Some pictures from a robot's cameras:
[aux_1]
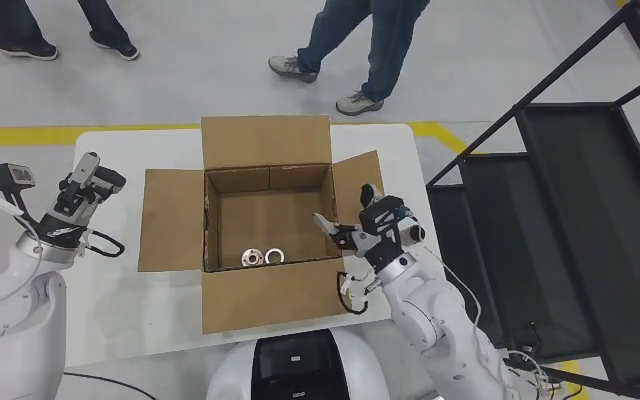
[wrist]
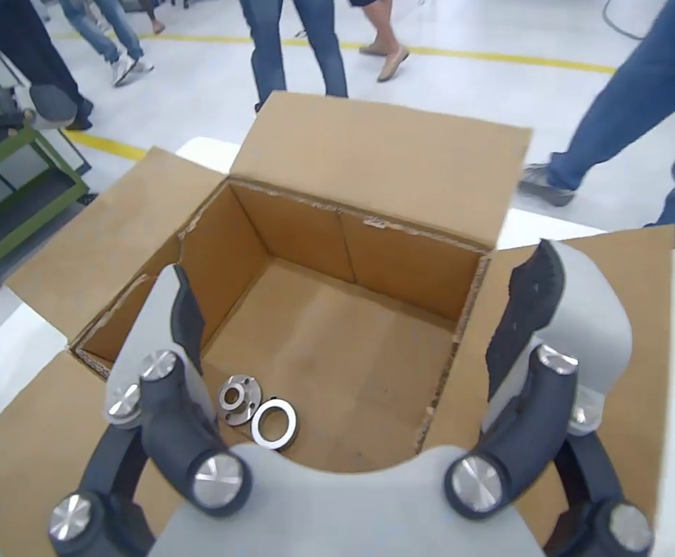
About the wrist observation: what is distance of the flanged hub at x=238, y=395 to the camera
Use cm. Maybe 41.8 cm.
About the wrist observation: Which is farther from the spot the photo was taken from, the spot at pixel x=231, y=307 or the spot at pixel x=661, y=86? the spot at pixel x=661, y=86
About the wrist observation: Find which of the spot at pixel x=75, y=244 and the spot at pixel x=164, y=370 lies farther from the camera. The farther one is the spot at pixel x=75, y=244.
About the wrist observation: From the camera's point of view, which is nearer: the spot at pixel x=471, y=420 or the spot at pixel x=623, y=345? The spot at pixel x=623, y=345 is in front.
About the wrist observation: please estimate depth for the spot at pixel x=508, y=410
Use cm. It's about 7.3 cm away.
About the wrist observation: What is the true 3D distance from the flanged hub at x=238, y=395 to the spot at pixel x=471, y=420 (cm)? Around 29.2 cm.
